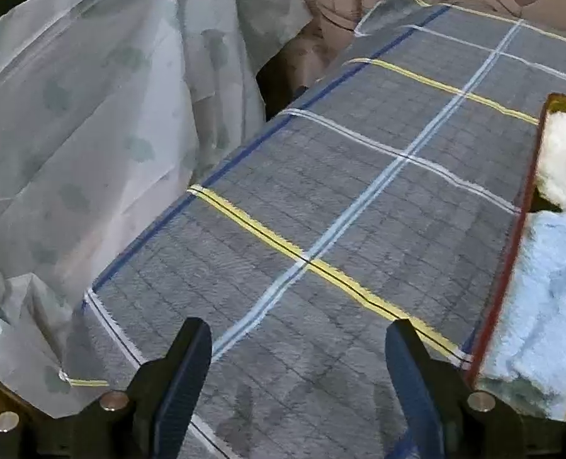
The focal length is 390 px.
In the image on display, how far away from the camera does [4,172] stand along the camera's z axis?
1.598ft

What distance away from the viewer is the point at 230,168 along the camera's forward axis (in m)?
0.284

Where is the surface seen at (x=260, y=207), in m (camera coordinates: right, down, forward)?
(-0.015, -0.015, 0.254)

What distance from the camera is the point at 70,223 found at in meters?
0.608

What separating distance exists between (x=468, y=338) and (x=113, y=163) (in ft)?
2.019

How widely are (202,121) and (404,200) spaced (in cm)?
56.2

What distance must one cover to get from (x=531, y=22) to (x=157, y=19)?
1.881 feet

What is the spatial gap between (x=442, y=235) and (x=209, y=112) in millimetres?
603

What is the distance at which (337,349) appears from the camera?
0.603 feet

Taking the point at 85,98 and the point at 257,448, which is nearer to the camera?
the point at 257,448

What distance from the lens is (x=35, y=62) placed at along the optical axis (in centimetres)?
44.9

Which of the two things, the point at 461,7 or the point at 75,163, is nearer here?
the point at 461,7

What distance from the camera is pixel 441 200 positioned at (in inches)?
9.14

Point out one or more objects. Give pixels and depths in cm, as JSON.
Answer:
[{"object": "plaid blue-grey bedcover", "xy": [334, 190], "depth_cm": 25.2}, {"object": "red box", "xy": [512, 265], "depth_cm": 14.5}, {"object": "white cloth", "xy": [564, 151], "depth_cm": 18.9}, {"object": "folded light-blue towel", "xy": [548, 304], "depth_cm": 14.1}]

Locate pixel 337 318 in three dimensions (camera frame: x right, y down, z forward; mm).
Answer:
(28, 46, 195)

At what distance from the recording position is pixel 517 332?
0.457 ft

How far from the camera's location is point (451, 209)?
0.227 m
